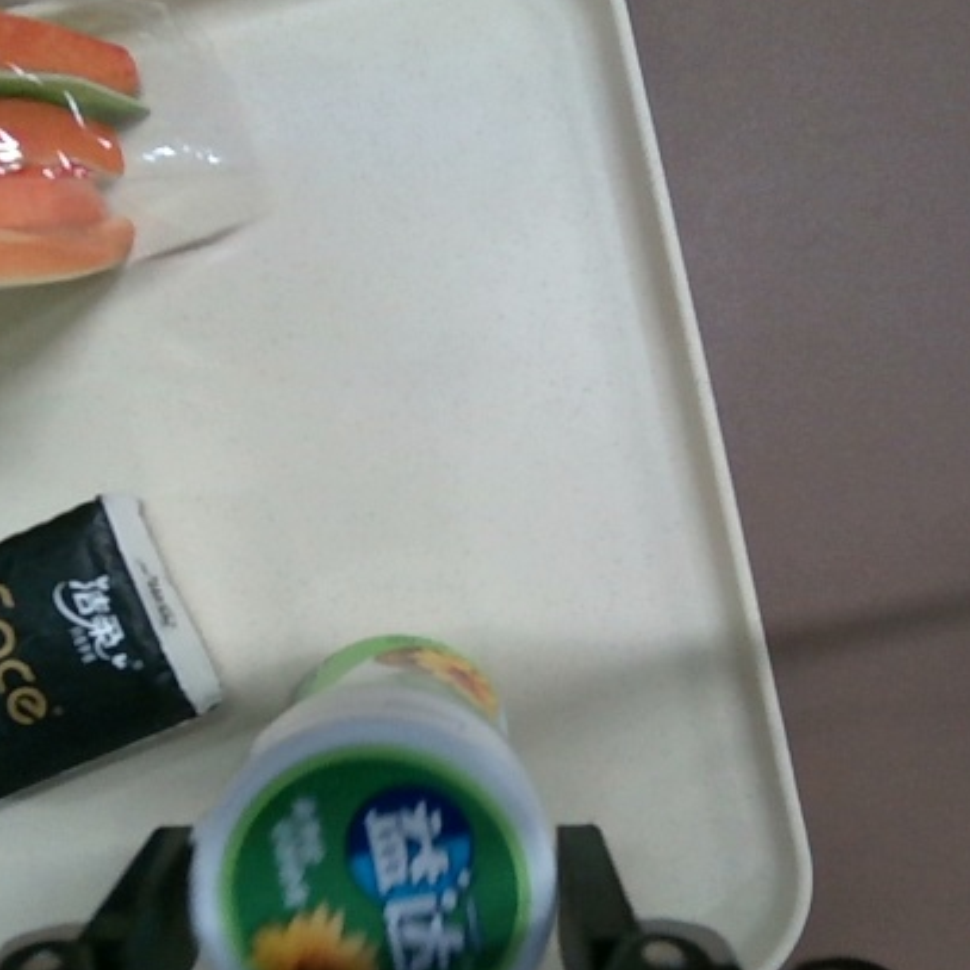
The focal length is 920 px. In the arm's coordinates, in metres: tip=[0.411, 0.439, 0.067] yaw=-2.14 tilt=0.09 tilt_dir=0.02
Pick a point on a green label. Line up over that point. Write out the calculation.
Green label: pixel (375, 887)
Spot straight below the gripper: (384, 858)
Offset right in the image ≈ 0.002 m
Offset up in the image ≈ 0.006 m, ignoring height (the point only appears below the landing spot because of the viewpoint)
Image right, in the arm's axes = (cos(yaw), sin(yaw)) = (cos(-2.14), sin(-2.14)) = (-0.539, -0.842)
Image up, in the arm's axes = (-sin(yaw), cos(yaw)) = (0.842, -0.539)
Move = offset right × image right + offset up × image up = 0.002 × (-0.539, -0.842) + 0.006 × (0.842, -0.539) = (0.004, -0.005) m
Goal = tip + move = (0.411, 0.439) + (0.004, -0.005) = (0.415, 0.434) m
Distance to move = √(0.004² + (-0.005)²) = 0.006 m
Lined up already (within 0.02 m)? 0.006 < 0.02, so yes
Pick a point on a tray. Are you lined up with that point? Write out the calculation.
Tray: pixel (458, 396)
Spot straight below the gripper: (384, 858)
Offset right in the image ≈ 0.012 m
Offset up in the image ≈ 0.085 m
Image right, in the arm's axes = (cos(yaw), sin(yaw)) = (cos(-2.14), sin(-2.14)) = (-0.539, -0.842)
Image up, in the arm's axes = (-sin(yaw), cos(yaw)) = (0.842, -0.539)
Move = offset right × image right + offset up × image up = 0.012 × (-0.539, -0.842) + 0.085 × (0.842, -0.539) = (0.065, -0.056) m
Goal = tip + move = (0.411, 0.439) + (0.065, -0.056) = (0.476, 0.383) m
Distance to move = √(0.065² + (-0.056)²) = 0.086 m
Lined up (within 0.02 m)? 0.086 ≥ 0.02, so no
